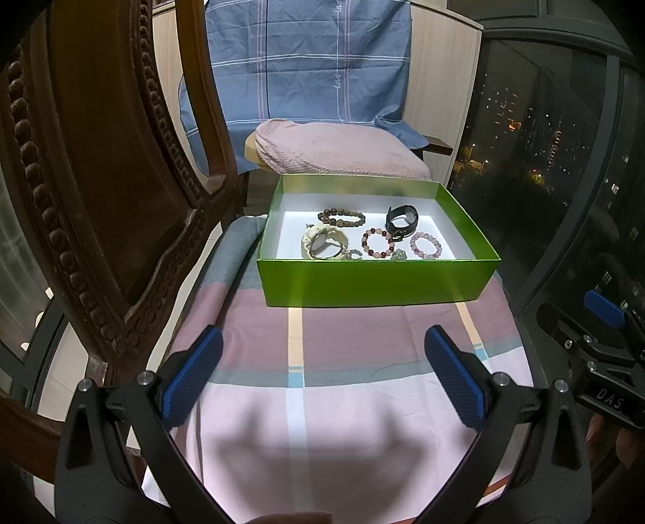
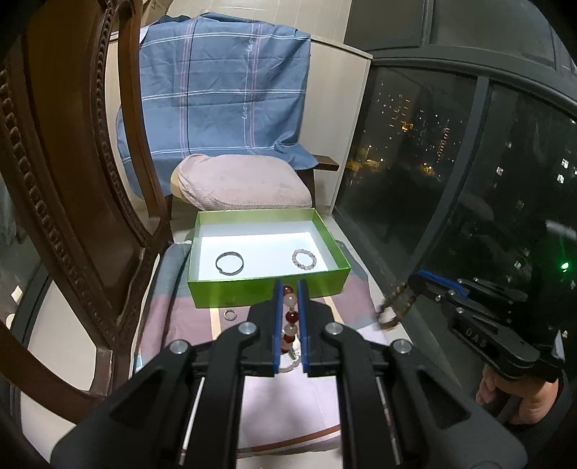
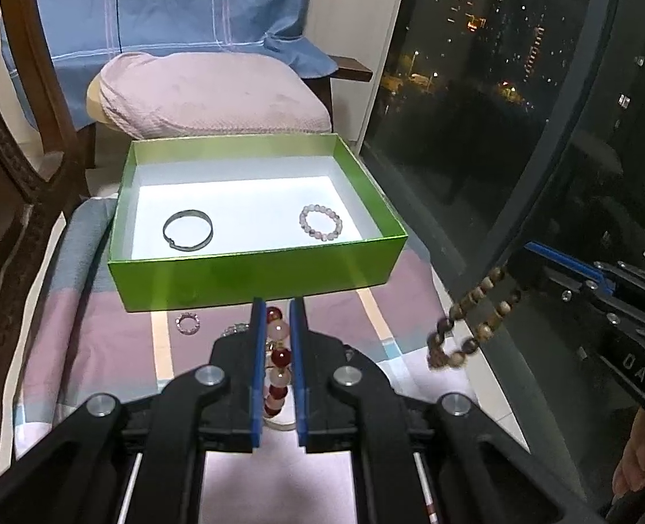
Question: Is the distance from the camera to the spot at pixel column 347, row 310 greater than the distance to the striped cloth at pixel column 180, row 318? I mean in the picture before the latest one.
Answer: yes

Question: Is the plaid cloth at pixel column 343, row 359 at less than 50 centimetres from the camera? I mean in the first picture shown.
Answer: yes

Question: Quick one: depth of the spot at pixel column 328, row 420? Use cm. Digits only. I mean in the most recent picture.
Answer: 7.2

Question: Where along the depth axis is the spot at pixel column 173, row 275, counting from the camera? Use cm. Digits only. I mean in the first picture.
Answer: 19.7

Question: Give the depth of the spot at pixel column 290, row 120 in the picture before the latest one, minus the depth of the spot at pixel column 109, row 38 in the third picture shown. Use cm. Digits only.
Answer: 36.8

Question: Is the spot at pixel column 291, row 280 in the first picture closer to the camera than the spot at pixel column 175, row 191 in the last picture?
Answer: yes

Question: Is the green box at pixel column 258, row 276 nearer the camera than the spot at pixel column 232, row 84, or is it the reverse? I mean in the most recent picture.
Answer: green box at pixel column 258, row 276

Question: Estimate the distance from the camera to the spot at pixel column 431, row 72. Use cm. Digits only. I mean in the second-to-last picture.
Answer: 62.5

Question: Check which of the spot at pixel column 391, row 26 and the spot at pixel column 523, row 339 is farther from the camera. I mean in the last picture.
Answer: spot at pixel column 391, row 26

